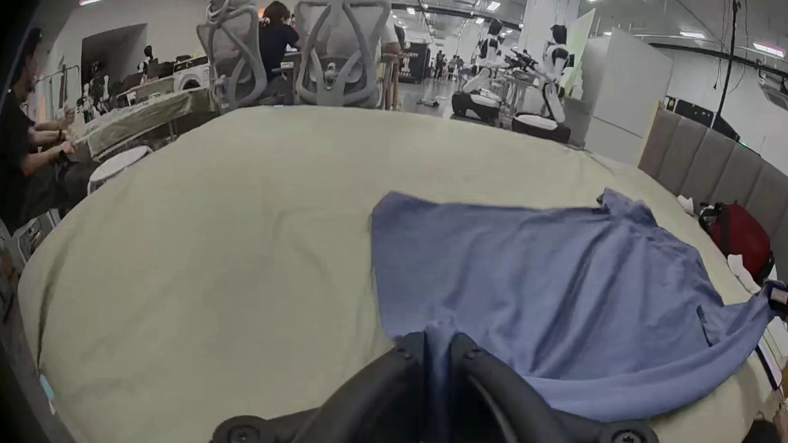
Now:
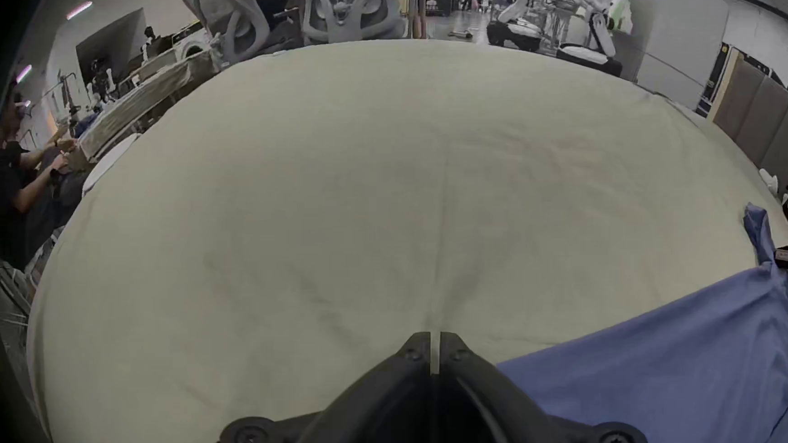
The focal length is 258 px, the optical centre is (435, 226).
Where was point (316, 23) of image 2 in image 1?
[307, 85]
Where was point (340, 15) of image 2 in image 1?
[329, 81]
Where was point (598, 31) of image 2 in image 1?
[550, 99]
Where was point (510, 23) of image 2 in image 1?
[473, 94]
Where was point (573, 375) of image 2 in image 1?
[447, 260]
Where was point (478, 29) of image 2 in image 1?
[445, 98]
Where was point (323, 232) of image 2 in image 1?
[334, 208]
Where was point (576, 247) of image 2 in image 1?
[458, 221]
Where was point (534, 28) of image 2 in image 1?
[495, 98]
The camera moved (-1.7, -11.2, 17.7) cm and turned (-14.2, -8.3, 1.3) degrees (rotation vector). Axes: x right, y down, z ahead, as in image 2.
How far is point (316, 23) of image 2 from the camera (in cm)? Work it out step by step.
In image 1: (307, 85)
Lens distortion: too large to triangulate
Depth by eye ≈ 84.0 cm
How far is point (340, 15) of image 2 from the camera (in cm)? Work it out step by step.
In image 1: (329, 81)
Lens distortion: too large to triangulate
Depth by eye ≈ 78.8 cm
